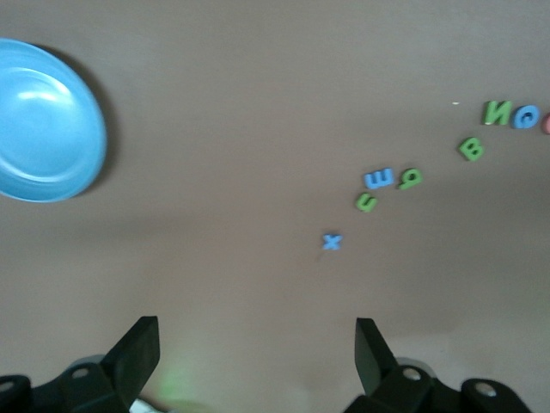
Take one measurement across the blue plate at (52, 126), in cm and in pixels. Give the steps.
Physical span ≈ 18.2 cm
Edges: (53, 56), (53, 200)
Span in pixels = 200 − 56 = 144 px
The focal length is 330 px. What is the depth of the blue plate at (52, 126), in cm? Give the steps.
Distance from the camera = focal length × physical span ÷ span in pixels = 330 × 18.2 ÷ 144 = 41.7 cm
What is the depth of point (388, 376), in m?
0.106
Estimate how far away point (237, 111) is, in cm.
44.2
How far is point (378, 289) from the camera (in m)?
0.550
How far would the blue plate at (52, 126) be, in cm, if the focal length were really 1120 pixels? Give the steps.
Distance from the camera = focal length × physical span ÷ span in pixels = 1120 × 18.2 ÷ 144 = 141.6 cm
